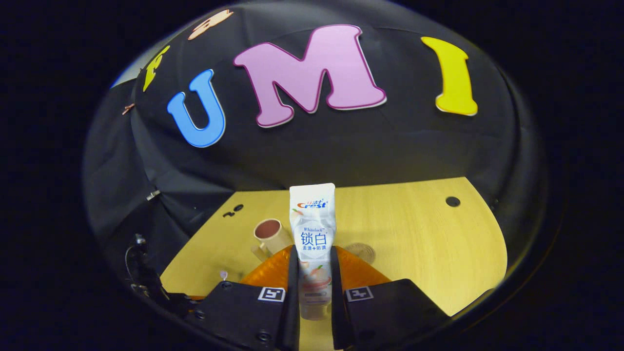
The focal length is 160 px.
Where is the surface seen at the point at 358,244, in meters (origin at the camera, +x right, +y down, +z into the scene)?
(0.122, 0.196, 0.370)

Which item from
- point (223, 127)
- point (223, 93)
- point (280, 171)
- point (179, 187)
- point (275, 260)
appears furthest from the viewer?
point (179, 187)

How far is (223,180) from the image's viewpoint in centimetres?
69.0

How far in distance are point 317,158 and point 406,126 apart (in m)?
0.301

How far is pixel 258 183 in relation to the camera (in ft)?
2.207

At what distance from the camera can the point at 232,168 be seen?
603 mm

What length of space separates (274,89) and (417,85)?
0.379 meters

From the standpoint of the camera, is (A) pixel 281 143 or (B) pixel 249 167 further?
(B) pixel 249 167

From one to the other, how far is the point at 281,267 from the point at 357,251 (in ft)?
1.038

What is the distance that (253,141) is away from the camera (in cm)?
48.2

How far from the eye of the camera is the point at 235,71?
31.0 cm

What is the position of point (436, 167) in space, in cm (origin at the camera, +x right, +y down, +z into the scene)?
(44.3, -4.8, 43.0)

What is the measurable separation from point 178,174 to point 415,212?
3.877 feet

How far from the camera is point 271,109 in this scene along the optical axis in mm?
388

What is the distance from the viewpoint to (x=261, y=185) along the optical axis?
2.246 ft

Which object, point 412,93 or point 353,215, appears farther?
point 353,215

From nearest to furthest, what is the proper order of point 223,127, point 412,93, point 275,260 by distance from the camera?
1. point 275,260
2. point 412,93
3. point 223,127

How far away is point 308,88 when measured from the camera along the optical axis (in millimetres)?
335

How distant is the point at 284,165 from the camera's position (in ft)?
1.814

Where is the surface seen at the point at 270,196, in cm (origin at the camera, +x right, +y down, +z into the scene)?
(-19.8, 8.8, 71.1)

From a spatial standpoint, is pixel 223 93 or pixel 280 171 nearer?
pixel 223 93

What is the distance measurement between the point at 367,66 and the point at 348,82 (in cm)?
7.5

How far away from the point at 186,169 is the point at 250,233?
1.839 ft
